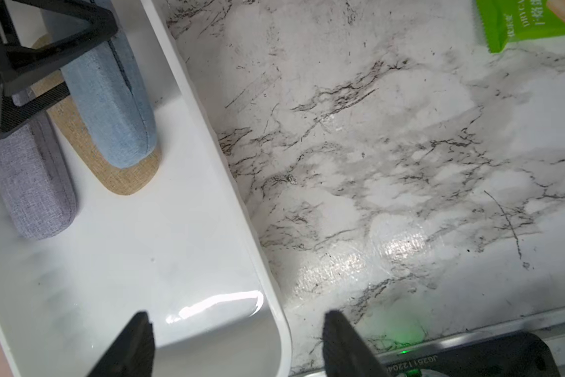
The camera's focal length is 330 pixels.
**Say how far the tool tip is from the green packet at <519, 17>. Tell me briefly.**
The separation between the fingertips and the green packet at <519, 17> measures 29.0 cm.

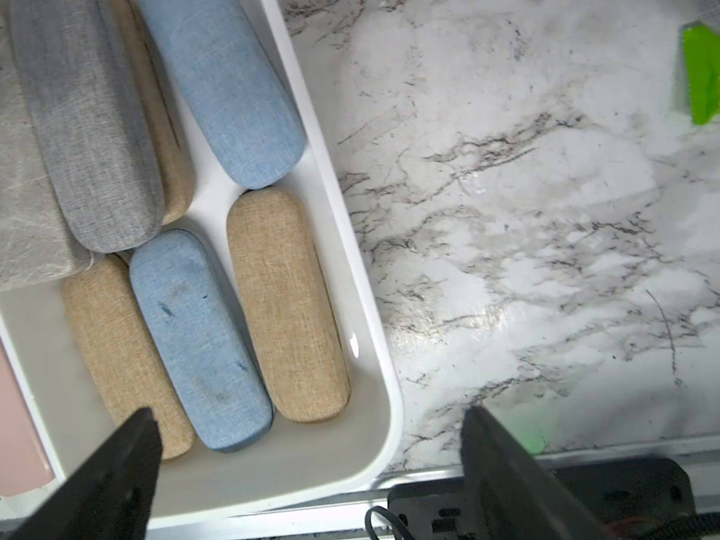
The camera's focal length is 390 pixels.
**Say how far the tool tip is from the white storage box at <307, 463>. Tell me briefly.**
The separation between the fingertips and the white storage box at <307, 463> measures 19.4 cm.

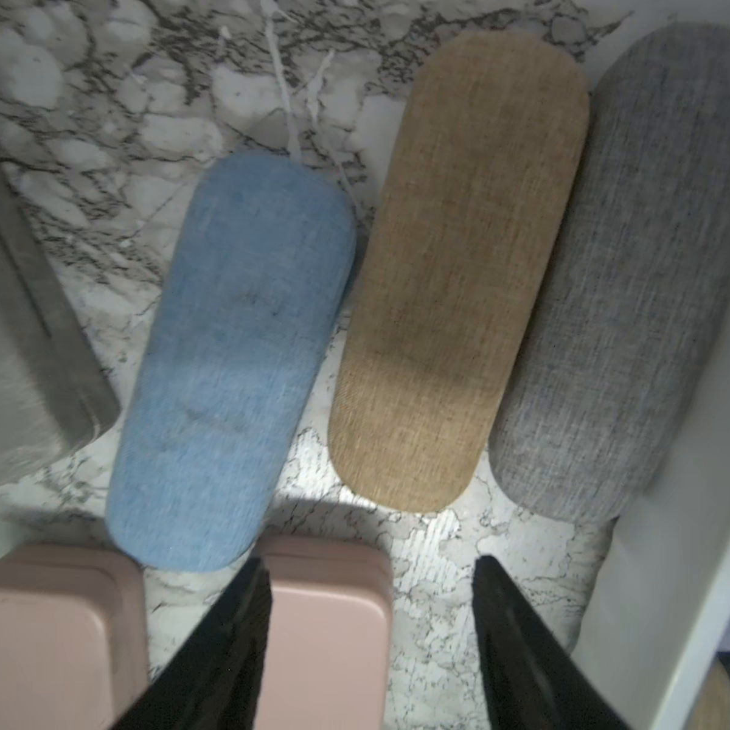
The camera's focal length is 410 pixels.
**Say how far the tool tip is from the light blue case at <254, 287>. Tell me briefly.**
The separation between the fingertips and the light blue case at <254, 287> measures 9.7 cm.

